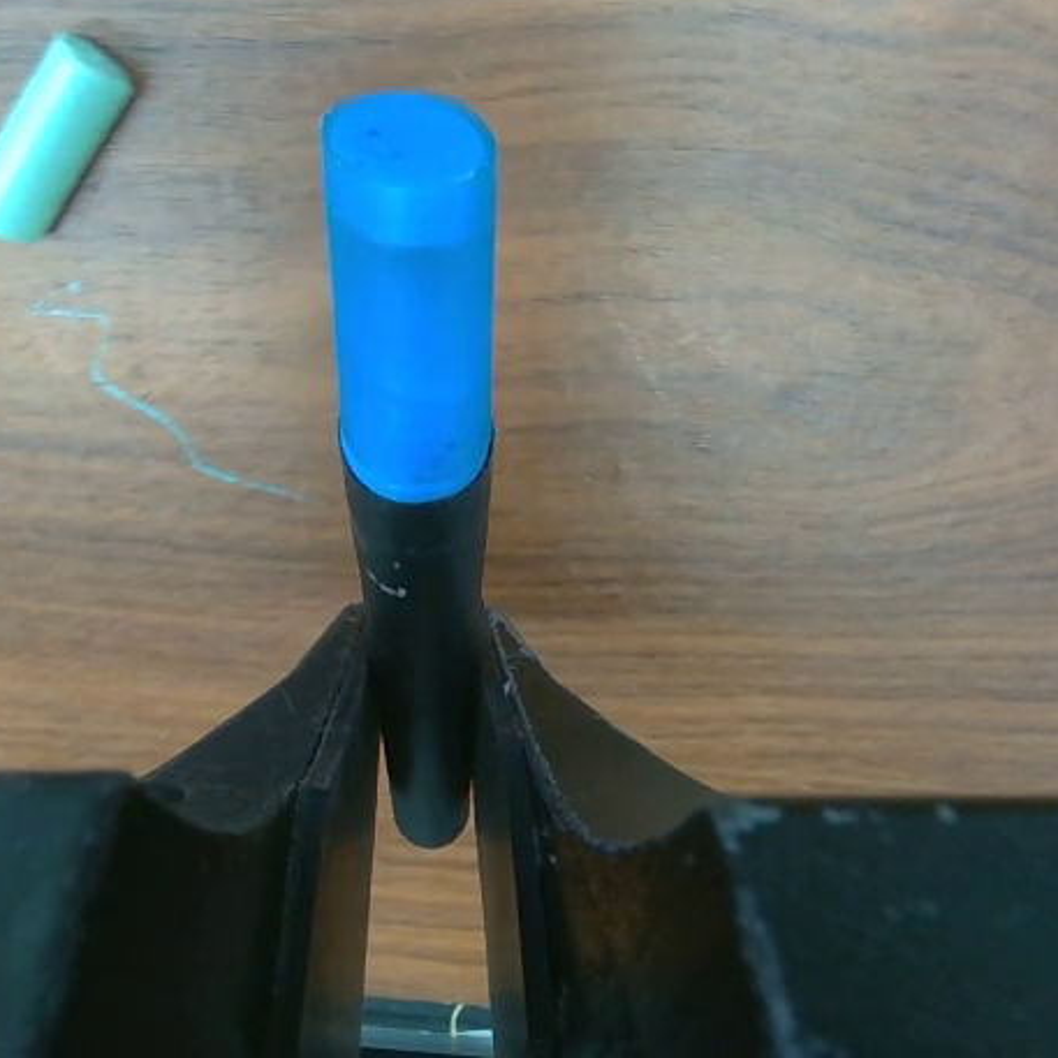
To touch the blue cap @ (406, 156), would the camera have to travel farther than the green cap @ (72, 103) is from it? no
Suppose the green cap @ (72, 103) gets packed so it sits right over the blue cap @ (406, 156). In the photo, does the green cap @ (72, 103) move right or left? right
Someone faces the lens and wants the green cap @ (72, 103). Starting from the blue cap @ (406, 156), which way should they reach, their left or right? right
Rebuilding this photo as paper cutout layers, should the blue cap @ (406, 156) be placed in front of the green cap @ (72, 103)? yes
